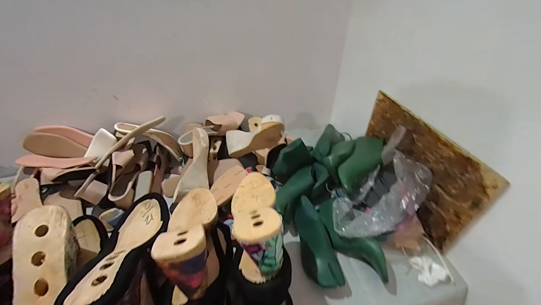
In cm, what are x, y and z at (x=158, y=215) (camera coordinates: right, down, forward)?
(-19.5, 10.8, 41.3)

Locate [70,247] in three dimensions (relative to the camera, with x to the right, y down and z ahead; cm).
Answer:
(-27.8, 13.1, 32.8)

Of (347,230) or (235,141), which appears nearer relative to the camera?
(347,230)

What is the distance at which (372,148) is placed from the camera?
65.7 cm

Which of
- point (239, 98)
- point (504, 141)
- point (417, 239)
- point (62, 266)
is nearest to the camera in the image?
point (62, 266)

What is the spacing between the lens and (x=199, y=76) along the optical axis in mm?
765

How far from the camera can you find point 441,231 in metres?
0.579

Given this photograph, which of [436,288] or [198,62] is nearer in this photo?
[436,288]

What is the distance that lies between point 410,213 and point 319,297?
27.2 cm

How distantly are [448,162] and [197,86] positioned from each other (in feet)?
2.362

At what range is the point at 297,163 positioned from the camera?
2.436ft

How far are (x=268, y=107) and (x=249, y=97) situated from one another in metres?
0.082

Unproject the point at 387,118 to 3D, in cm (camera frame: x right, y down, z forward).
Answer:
(32.7, -9.6, 68.2)

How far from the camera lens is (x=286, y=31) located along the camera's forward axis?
32.55 inches

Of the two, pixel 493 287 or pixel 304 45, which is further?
pixel 304 45

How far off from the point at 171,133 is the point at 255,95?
1.045 feet

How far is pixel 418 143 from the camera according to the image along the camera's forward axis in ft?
1.956

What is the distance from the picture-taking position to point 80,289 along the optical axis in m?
0.241

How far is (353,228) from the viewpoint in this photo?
55.0 cm

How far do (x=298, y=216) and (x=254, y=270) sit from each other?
0.978 ft

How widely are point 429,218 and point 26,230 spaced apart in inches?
30.31

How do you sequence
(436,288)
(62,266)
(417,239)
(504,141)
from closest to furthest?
(62,266) < (504,141) < (436,288) < (417,239)

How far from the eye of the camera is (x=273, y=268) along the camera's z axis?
32.0 centimetres
